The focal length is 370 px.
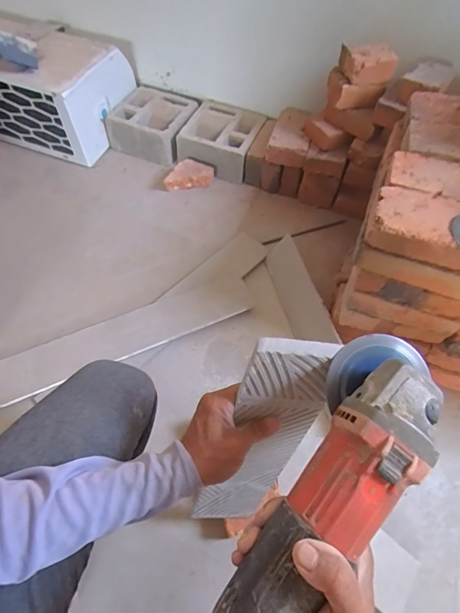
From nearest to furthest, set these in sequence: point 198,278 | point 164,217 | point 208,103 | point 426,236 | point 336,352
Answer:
point 336,352 → point 426,236 → point 198,278 → point 164,217 → point 208,103

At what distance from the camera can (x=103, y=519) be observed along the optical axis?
0.340 metres

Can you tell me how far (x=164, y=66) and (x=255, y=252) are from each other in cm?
63.9

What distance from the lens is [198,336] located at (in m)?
0.792

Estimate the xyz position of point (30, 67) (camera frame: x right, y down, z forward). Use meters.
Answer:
(-0.482, -0.578, 0.903)

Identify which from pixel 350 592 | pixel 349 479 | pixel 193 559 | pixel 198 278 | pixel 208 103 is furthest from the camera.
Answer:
pixel 208 103

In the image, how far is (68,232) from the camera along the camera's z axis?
3.036 ft

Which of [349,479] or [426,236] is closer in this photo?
[349,479]

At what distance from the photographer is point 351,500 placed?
25.8cm

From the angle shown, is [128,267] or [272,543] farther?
[128,267]

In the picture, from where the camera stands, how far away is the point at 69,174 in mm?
1015

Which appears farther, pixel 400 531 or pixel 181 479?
pixel 400 531

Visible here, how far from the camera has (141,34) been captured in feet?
3.231

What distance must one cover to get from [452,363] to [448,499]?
0.777 ft

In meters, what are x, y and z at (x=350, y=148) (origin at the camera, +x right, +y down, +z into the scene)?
(0.284, -0.372, 0.881)

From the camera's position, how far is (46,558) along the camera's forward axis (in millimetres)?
327

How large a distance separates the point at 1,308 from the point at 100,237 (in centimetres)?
27.4

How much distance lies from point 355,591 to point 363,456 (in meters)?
0.079

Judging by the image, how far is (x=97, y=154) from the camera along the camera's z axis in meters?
1.113

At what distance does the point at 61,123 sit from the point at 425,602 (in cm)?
125.7

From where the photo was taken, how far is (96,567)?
22.95 inches

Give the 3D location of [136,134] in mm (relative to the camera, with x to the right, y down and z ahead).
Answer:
(-266, -490, 1064)

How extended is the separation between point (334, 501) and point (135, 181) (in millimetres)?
995
